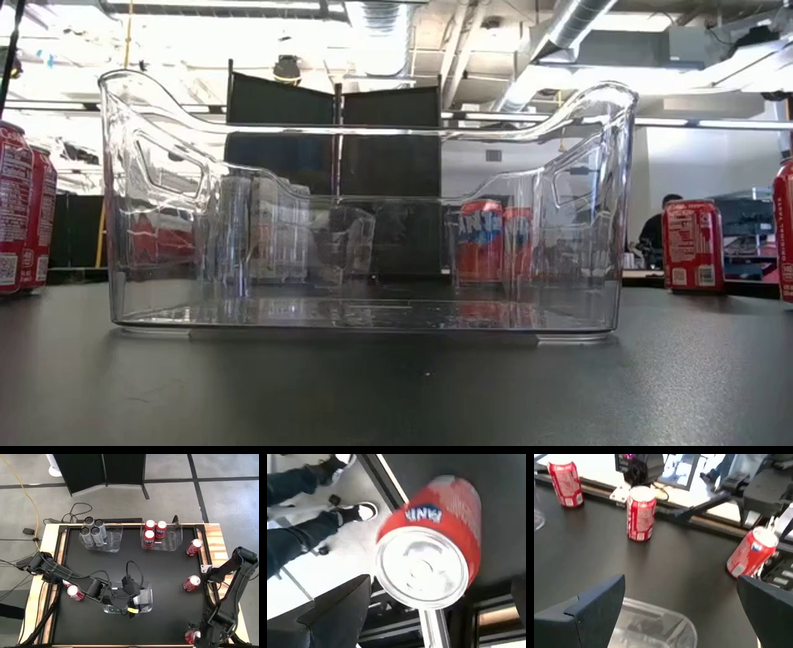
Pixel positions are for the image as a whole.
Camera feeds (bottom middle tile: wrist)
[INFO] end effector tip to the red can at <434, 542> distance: 2.3 cm.
